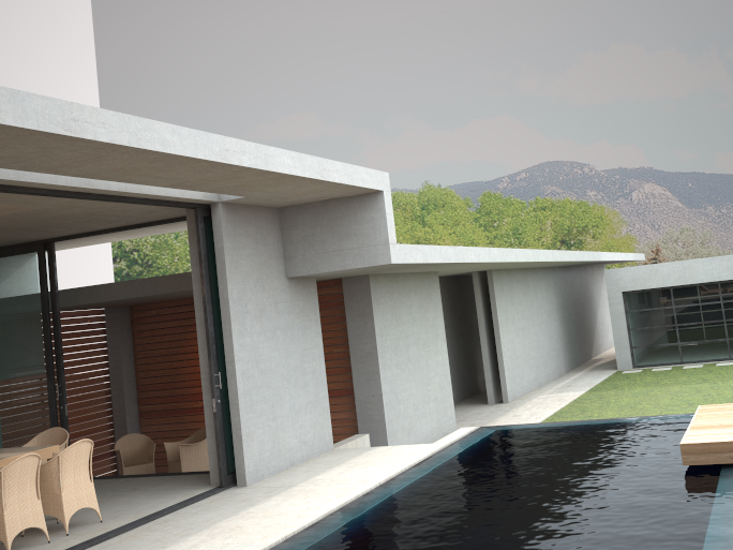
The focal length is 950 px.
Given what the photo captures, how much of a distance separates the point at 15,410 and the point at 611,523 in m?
8.96

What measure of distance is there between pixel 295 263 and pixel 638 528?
20.6 feet

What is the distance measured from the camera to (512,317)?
2249cm

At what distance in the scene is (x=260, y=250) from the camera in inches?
468

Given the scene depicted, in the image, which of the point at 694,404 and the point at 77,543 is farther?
the point at 694,404

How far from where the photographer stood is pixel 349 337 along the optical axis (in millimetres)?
15069

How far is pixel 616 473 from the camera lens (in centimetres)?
927

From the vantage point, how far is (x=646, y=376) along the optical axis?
2366 centimetres

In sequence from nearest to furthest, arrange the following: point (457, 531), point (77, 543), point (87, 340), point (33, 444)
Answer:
point (457, 531) < point (77, 543) < point (33, 444) < point (87, 340)

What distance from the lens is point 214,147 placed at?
8311 millimetres

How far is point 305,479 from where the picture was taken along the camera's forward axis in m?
11.0

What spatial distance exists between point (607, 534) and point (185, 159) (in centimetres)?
449

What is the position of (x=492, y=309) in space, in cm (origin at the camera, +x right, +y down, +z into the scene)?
(284, 77, 2138)

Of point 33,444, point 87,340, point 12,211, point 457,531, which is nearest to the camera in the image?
point 457,531

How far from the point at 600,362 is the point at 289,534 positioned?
869 inches

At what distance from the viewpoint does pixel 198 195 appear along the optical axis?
35.2 feet

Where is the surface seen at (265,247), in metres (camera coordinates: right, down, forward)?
(-1.27, -0.36, 12.00)

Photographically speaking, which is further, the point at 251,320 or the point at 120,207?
the point at 251,320

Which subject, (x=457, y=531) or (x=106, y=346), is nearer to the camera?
(x=457, y=531)

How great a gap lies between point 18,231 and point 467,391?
1385 centimetres

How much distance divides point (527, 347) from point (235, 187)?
14.7 metres

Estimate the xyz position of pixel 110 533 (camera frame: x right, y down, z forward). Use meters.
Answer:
(-2.40, 2.42, 9.24)

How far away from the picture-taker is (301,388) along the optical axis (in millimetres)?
12473
